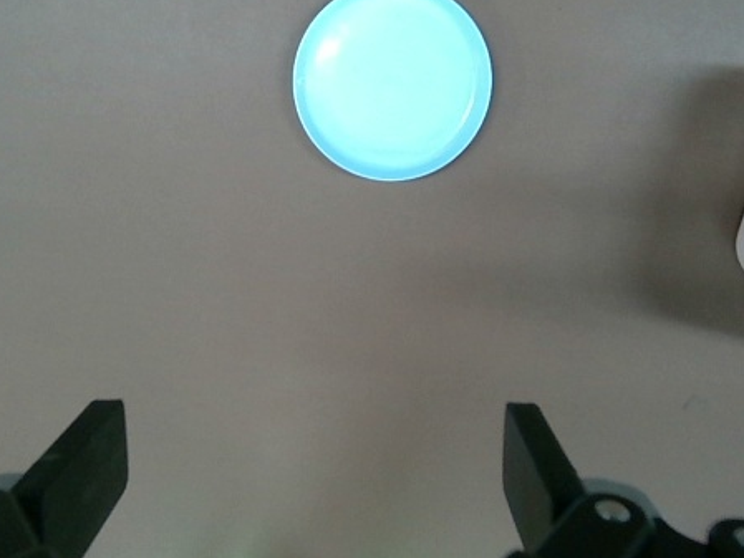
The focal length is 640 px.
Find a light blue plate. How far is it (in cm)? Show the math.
Position in the image: (391, 63)
Opposite edges: (294, 80), (491, 80)
Apparent size = 491 − 294 = 197 px
Real size ≈ 18.4 cm
Distance = focal length × real size / apparent size = 640 × 18.4 / 197 = 59.8 cm
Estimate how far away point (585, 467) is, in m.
0.673
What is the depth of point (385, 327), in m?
0.657
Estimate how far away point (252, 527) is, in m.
0.702
